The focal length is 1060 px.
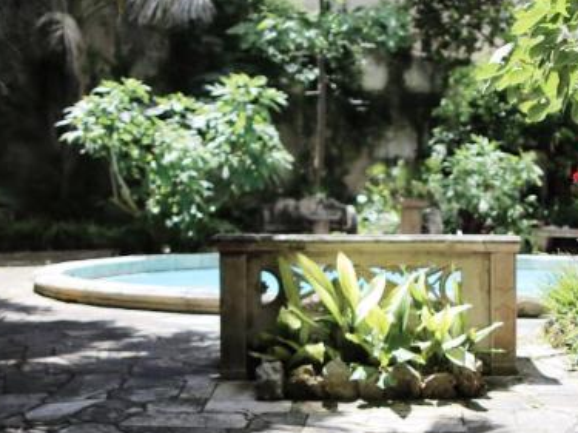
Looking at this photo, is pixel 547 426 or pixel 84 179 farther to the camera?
pixel 84 179

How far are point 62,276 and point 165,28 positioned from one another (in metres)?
8.44

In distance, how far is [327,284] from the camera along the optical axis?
5.92m

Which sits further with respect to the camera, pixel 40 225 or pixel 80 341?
pixel 40 225

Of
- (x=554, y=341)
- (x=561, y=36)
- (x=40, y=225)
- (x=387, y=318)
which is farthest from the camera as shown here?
(x=40, y=225)

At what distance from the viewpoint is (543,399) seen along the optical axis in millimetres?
5494

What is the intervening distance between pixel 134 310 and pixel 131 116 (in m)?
5.37

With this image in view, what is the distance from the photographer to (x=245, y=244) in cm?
610

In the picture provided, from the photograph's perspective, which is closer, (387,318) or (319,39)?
(387,318)

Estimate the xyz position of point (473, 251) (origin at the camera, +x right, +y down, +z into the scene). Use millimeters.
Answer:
(1071, 205, 6097)

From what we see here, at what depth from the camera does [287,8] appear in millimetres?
17903

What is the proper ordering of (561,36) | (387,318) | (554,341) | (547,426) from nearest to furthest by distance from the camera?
(561,36)
(547,426)
(387,318)
(554,341)

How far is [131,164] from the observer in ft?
48.2

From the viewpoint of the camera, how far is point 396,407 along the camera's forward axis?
212 inches

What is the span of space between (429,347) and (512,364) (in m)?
0.71

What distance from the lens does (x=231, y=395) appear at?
5.69m

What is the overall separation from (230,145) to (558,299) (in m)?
7.32

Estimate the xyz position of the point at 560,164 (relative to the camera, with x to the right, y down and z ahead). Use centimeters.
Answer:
(424, -83, 1633)

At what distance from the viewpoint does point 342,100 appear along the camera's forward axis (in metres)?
17.6

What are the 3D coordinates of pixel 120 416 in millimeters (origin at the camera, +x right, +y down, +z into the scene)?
(-796, 963, 5229)

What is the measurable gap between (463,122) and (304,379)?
10.9m

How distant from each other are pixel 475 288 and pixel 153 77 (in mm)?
13189

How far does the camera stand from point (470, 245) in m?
6.08
